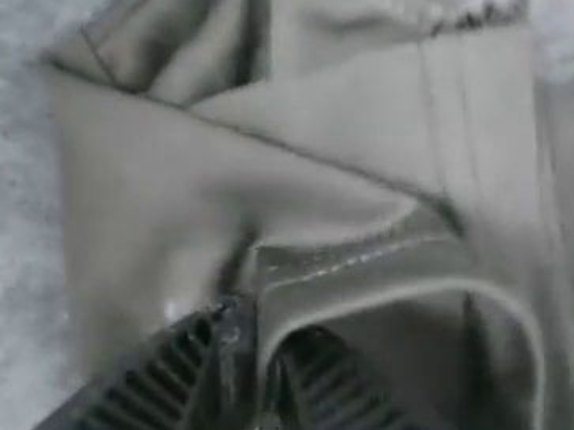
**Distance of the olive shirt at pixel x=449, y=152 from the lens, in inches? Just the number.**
5.4

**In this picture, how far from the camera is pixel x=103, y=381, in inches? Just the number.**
4.1

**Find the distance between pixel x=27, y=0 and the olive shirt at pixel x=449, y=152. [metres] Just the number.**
0.088

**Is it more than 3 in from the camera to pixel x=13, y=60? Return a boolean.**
true

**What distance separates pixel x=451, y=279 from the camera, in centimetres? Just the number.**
12.6

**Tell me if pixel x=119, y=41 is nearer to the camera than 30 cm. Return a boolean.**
true

